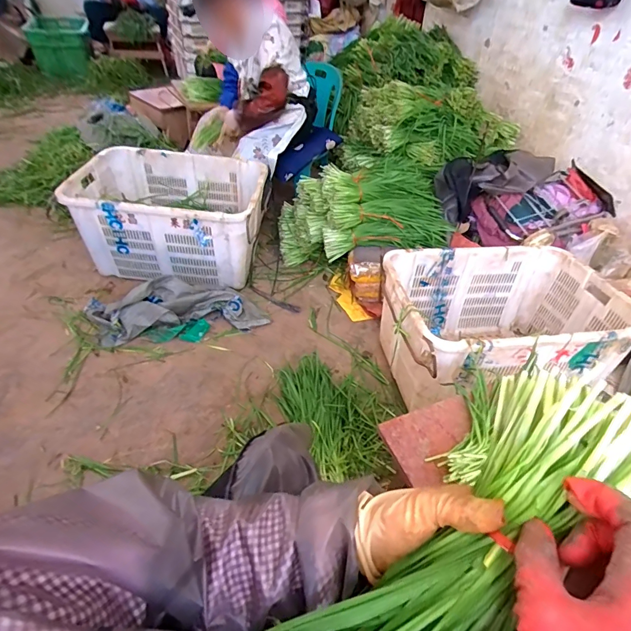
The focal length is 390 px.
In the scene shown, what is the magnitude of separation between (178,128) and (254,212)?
1.183 m

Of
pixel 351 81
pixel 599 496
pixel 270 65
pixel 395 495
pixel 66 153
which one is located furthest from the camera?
pixel 351 81

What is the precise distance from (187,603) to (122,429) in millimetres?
1010

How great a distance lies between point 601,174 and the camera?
1809mm

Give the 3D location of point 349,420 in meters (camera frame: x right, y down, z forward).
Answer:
(0.100, 0.310, 1.152)

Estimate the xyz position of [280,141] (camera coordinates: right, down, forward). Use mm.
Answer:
(-154, -761, 1698)

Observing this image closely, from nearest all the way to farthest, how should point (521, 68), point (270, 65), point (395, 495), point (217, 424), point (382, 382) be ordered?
point (395, 495) → point (217, 424) → point (382, 382) → point (270, 65) → point (521, 68)

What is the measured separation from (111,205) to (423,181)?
1236 mm

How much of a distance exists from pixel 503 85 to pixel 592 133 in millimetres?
631

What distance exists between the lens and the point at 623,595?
0.629 ft

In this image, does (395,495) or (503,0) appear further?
(503,0)

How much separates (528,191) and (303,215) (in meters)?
1.019

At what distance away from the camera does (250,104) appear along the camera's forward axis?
5.149ft

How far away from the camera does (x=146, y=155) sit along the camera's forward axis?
5.036ft

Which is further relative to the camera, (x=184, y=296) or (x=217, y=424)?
(x=184, y=296)

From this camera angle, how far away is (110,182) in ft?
5.033

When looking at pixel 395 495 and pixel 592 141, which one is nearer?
pixel 395 495

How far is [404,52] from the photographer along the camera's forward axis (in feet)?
6.974

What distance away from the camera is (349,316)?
156.6 cm

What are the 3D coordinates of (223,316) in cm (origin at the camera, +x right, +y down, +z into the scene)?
(-33.9, 0.3, 143.3)

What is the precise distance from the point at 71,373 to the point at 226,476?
0.996 metres

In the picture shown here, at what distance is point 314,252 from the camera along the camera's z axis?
1.718 m

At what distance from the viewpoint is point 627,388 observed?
1.275 m
